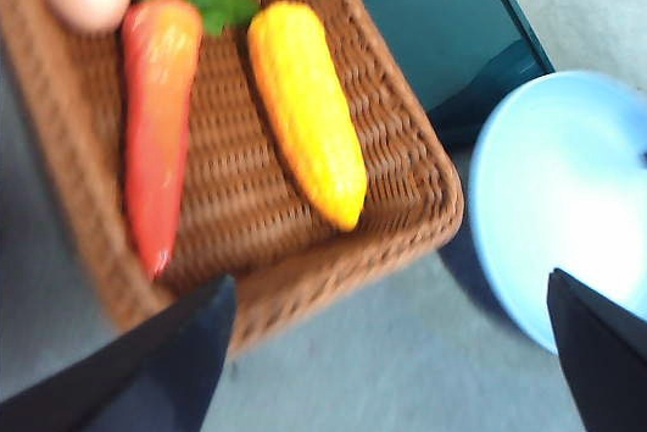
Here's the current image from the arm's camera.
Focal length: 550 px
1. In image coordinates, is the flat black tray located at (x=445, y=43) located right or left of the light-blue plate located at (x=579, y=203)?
left
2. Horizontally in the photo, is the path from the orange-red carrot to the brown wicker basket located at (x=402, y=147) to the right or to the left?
right
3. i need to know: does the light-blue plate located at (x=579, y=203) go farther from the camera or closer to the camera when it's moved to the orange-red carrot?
closer
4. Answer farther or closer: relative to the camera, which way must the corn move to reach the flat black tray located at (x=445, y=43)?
farther
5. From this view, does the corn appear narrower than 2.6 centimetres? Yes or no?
no
